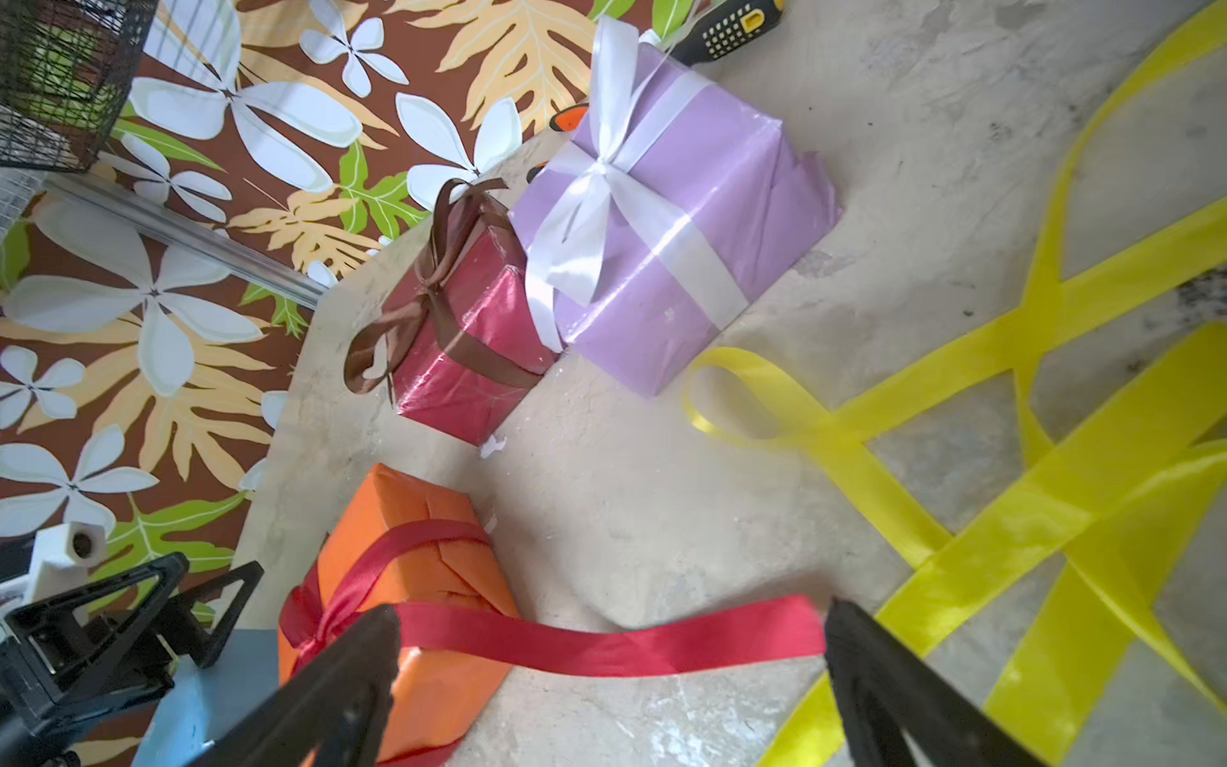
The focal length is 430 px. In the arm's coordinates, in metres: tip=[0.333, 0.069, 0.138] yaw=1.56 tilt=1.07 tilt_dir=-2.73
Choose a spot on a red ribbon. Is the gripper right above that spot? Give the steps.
Red ribbon: at (773, 629)
Going straight down, the gripper lands at: (787, 622)
Offset right in the picture ≈ -0.006 m
Offset up in the picture ≈ -0.003 m
Picture right, in the arm's axes = (cos(yaw), sin(yaw)) = (cos(1.56), sin(1.56)) = (0.011, 1.000)
Picture up, in the arm's axes = (-sin(yaw), cos(yaw)) = (-1.000, 0.011)
Move = offset right · picture right + offset up · picture up = -0.006 · (0.011, 1.000) + (-0.003) · (-1.000, 0.011) = (0.003, -0.006) m
Goal = tip + move = (0.333, 0.069) + (0.003, -0.006) = (0.336, 0.063) m
Distance to move = √(0.003² + (-0.006)²) = 0.007 m
Lined up (within 0.02 m)? 0.007 < 0.02, so yes
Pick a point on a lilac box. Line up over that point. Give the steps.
Lilac box: at (722, 163)
Going straight down, the gripper lands at: (787, 622)
Offset right in the picture ≈ 0.025 m, after correcting for the viewing angle (in raw pixels, the point is left of the landing spot)
Offset up in the picture ≈ 0.167 m
Picture right, in the arm's axes = (cos(yaw), sin(yaw)) = (cos(1.56), sin(1.56)) = (0.011, 1.000)
Picture up, in the arm's axes = (-sin(yaw), cos(yaw)) = (-1.000, 0.011)
Move = offset right · picture right + offset up · picture up = 0.025 · (0.011, 1.000) + 0.167 · (-1.000, 0.011) = (-0.167, 0.027) m
Goal = tip + move = (0.333, 0.069) + (-0.167, 0.027) = (0.166, 0.096) m
Distance to move = √((-0.167)² + 0.027²) = 0.169 m
Lined up before moving (within 0.02 m)? 0.169 ≥ 0.02, so no
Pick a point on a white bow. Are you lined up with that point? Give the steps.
White bow: at (569, 275)
Going straight down, the gripper lands at: (787, 622)
Offset right in the picture ≈ -0.038 m
Offset up in the picture ≈ 0.124 m
Picture right, in the arm's axes = (cos(yaw), sin(yaw)) = (cos(1.56), sin(1.56)) = (0.011, 1.000)
Picture up, in the arm's axes = (-sin(yaw), cos(yaw)) = (-1.000, 0.011)
Move = offset right · picture right + offset up · picture up = -0.038 · (0.011, 1.000) + 0.124 · (-1.000, 0.011) = (-0.124, -0.037) m
Goal = tip + move = (0.333, 0.069) + (-0.124, -0.037) = (0.209, 0.032) m
Distance to move = √((-0.124)² + (-0.037)²) = 0.129 m
Lined up (within 0.02 m)? 0.129 ≥ 0.02, so no
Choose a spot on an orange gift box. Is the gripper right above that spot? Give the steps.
Orange gift box: at (445, 685)
Going straight down, the gripper lands at: (787, 622)
Offset right in the picture ≈ -0.167 m
Offset up in the picture ≈ -0.031 m
Picture right, in the arm's axes = (cos(yaw), sin(yaw)) = (cos(1.56), sin(1.56)) = (0.011, 1.000)
Picture up, in the arm's axes = (-sin(yaw), cos(yaw)) = (-1.000, 0.011)
Move = offset right · picture right + offset up · picture up = -0.167 · (0.011, 1.000) + (-0.031) · (-1.000, 0.011) = (0.029, -0.167) m
Goal = tip + move = (0.333, 0.069) + (0.029, -0.167) = (0.362, -0.098) m
Distance to move = √(0.029² + (-0.167)²) = 0.169 m
Lined up (within 0.02 m)? 0.169 ≥ 0.02, so no
